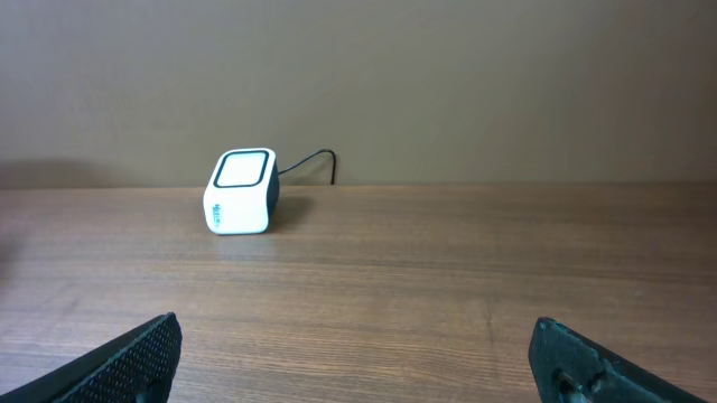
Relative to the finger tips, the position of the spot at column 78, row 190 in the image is higher.
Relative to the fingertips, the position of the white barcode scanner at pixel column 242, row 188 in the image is higher.
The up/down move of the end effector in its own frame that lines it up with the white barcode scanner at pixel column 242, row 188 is 11.9 cm down.
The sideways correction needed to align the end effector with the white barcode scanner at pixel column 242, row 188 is 15.5 cm left.
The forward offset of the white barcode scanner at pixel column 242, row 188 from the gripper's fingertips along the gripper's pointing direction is 38.2 cm.
